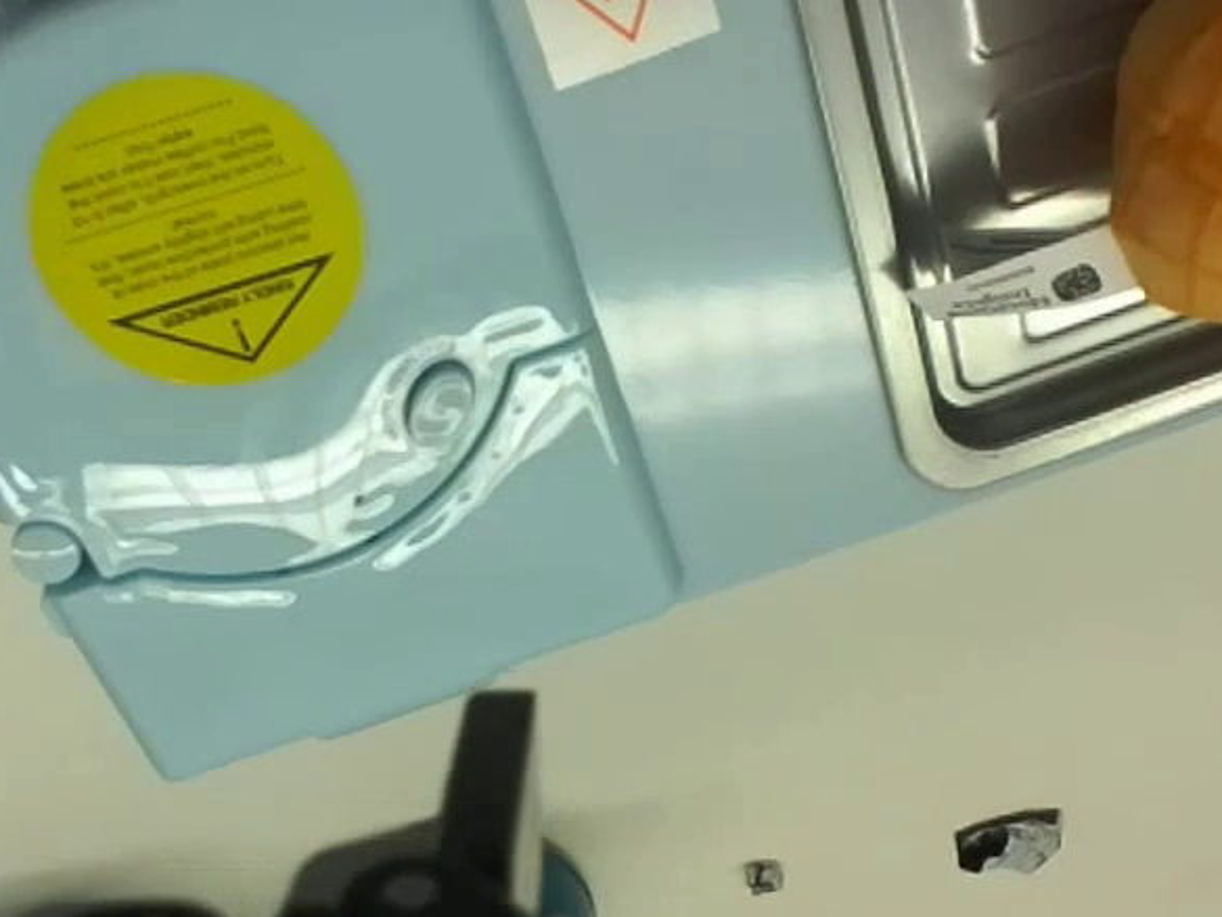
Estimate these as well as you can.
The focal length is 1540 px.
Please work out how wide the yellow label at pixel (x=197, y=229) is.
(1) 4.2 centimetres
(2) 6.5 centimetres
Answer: 2
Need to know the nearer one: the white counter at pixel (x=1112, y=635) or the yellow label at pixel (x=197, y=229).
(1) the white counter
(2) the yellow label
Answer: 2
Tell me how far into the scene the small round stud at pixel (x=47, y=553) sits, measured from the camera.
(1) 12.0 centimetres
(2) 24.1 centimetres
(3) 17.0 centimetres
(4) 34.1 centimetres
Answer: 4
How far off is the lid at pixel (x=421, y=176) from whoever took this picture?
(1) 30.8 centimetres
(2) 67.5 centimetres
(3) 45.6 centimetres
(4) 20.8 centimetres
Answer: 1
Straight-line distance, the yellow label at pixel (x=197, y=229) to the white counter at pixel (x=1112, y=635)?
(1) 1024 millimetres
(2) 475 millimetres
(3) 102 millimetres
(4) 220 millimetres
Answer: 2
